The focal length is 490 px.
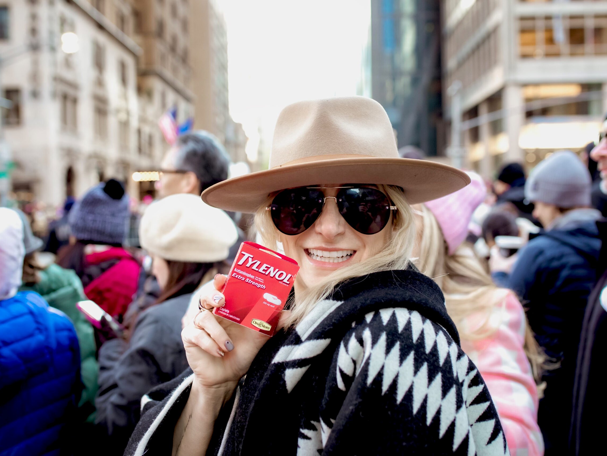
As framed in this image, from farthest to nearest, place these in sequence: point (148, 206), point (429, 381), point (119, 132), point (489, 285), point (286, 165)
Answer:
point (119, 132), point (148, 206), point (489, 285), point (286, 165), point (429, 381)

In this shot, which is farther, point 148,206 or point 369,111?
point 148,206

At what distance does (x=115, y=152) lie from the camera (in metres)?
33.3

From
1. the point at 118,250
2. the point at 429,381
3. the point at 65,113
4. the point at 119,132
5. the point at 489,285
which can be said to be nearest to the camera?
the point at 429,381

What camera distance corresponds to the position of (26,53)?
83.1 ft

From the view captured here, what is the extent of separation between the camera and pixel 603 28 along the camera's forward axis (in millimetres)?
28821

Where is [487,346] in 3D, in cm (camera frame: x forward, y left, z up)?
(209, -79, -51)

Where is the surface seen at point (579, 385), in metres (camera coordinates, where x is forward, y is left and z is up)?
(2.41, -1.35, -0.77)

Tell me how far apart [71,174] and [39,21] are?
8.30 meters

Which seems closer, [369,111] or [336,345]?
[336,345]

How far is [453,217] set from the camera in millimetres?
2482

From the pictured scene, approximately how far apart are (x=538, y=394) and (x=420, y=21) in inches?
1801

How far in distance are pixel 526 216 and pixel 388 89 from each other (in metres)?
37.4

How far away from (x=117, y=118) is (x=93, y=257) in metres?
32.5

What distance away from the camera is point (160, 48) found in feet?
143

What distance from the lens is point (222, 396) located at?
60.9 inches

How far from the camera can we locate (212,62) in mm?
66061

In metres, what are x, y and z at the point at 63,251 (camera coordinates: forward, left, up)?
(4.47, 2.23, -0.22)

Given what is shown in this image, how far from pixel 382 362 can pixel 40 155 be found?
28323 millimetres

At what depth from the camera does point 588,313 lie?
2526 millimetres

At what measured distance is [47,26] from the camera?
25712 millimetres

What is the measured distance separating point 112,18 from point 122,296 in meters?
36.9

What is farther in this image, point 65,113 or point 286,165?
point 65,113
